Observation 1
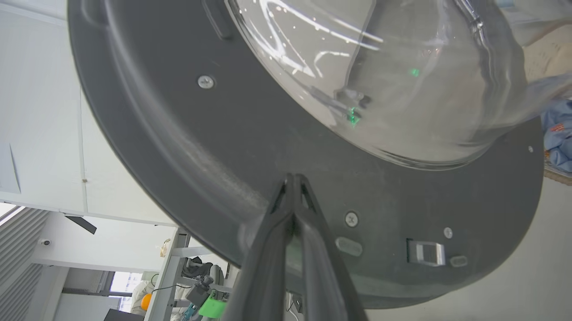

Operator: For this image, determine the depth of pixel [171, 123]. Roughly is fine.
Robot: about 12 cm
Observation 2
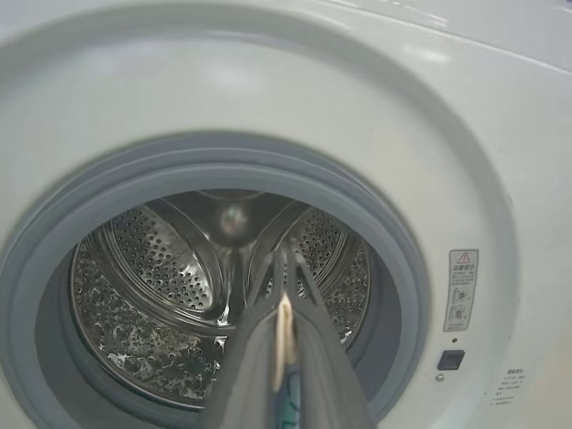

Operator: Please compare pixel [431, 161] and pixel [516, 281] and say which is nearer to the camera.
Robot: pixel [431, 161]
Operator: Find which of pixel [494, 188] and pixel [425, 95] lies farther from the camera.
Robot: pixel [494, 188]
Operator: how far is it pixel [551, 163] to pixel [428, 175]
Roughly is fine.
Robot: about 9 cm
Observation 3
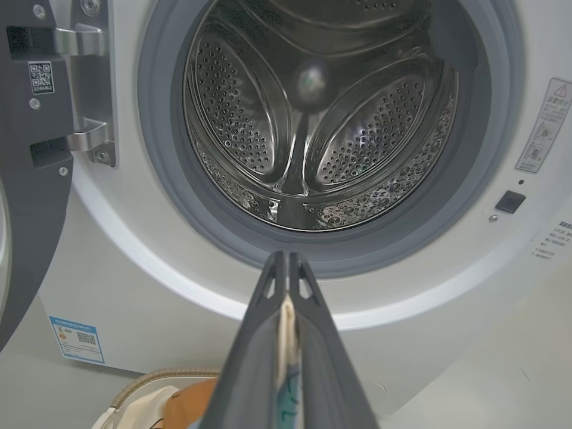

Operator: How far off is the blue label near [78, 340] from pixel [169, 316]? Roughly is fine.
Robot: about 13 cm
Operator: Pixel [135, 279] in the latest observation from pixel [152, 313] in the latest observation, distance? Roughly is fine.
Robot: about 6 cm
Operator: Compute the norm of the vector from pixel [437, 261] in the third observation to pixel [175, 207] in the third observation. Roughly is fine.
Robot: about 27 cm
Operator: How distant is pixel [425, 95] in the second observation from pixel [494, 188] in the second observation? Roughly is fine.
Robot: about 9 cm
